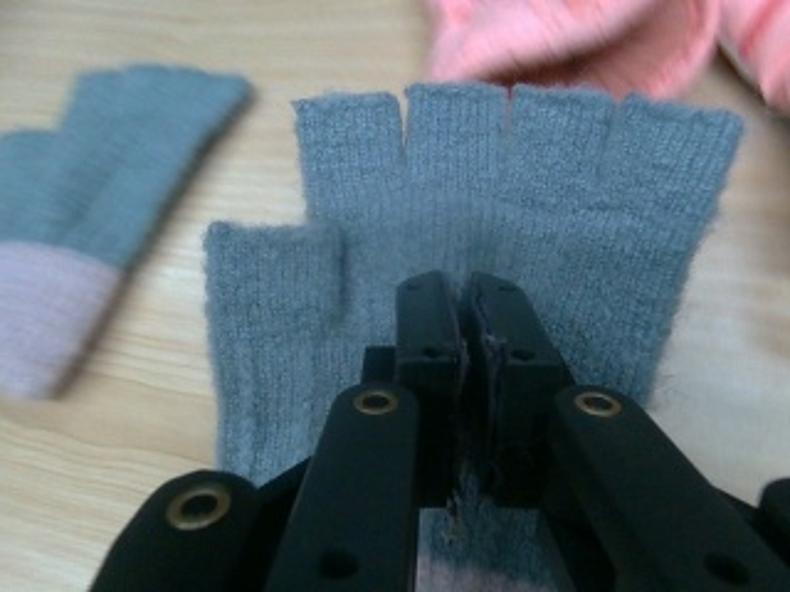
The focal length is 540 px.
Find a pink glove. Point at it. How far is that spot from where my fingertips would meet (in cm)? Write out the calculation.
Where the fingertips would meet: pixel (443, 326), depth ~ 11.2 cm
Pink glove: pixel (625, 45), depth ~ 17.8 cm
Forward = object depth - fingertip depth = 17.8 - 11.2 = 6.6 cm
Right of the fingertips ~ 6.6 cm
Down from the fingertips ~ -9.0 cm
Total distance = sqrt(forward**2 + right**2 + down**2) = sqrt(6.6**2 + 6.6**2 + (-9.0)**2) = 13.0 cm
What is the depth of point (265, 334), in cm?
9.9
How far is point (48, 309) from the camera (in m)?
0.18
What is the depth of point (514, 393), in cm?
7.1
